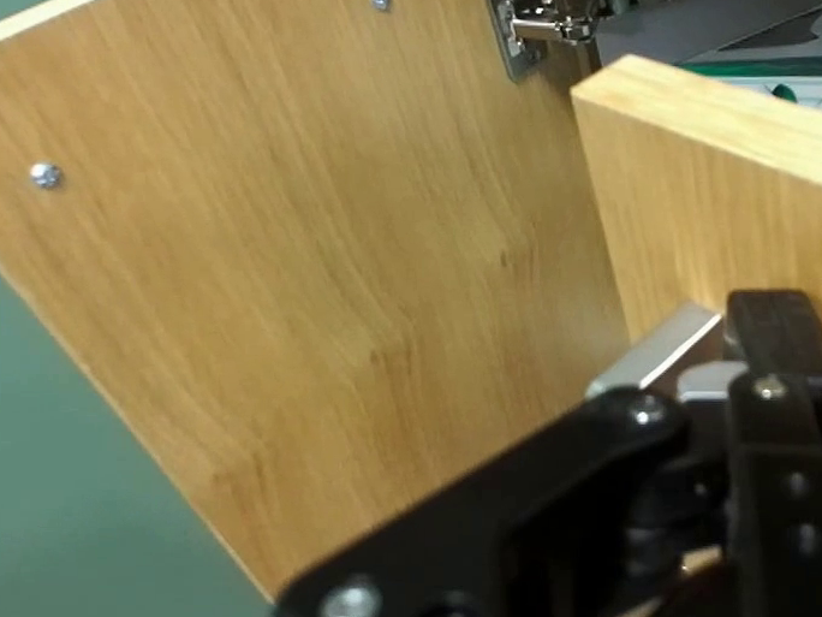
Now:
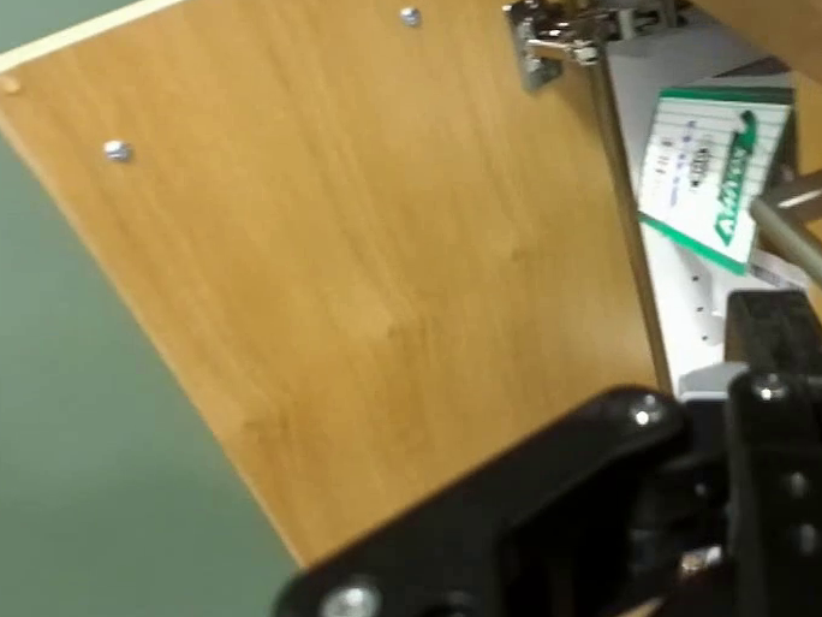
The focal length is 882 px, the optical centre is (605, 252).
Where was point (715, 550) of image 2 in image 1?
moved
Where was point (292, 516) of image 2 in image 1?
[272, 569]
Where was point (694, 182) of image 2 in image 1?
hidden
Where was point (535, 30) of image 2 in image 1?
[516, 9]
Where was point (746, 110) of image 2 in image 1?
[778, 84]
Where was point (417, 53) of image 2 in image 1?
[389, 41]
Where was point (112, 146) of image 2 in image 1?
[37, 170]
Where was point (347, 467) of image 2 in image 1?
[332, 509]
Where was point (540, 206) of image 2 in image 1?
[527, 205]
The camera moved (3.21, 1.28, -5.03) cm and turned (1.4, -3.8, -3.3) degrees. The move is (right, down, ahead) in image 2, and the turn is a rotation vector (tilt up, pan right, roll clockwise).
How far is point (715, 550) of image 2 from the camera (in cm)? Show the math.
In image 1: it moved, so can't triangulate
Depth ≈ 12.7 cm
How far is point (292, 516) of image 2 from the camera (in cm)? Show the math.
In image 1: (272, 569)
Lens distortion: small
With the camera's turn undone = (272, 569) rotated by (-1.4, 3.8, 3.3) degrees = (317, 568)
Parallax in y = 568 - 516 = 52 px
Pixels from centre = 568 - 252 = 316 px
Depth = (focal length × move down - pixels from centre × move ahead) / parallax = (882 × 1.28 - 316 × (-5.03)) / 52 = (1128.96 - (-1589.48)) / 52 = 2718.44 / 52 = 52.3 cm
